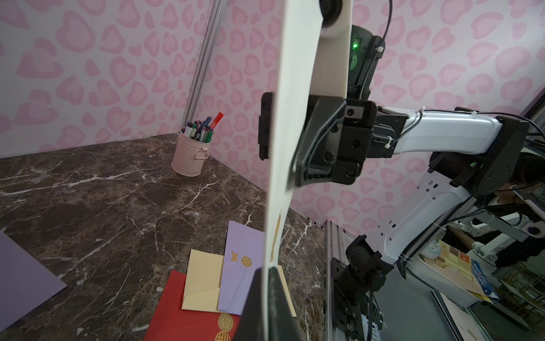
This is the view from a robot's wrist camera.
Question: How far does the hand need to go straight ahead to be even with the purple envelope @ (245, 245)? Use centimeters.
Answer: 27.8 cm in the pointing direction.

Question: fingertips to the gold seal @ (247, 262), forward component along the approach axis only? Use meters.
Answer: The gold seal @ (247, 262): 0.235 m.

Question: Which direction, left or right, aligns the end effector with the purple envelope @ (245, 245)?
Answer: Left, I think.

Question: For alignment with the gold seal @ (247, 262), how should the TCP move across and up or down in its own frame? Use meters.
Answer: To line the gripper up with the gold seal @ (247, 262) in its own frame, it should move 0.044 m to the left and 0.281 m down.

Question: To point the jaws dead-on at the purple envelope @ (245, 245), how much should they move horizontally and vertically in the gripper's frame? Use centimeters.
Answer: You'd move 5.2 cm to the left and 27.9 cm down.

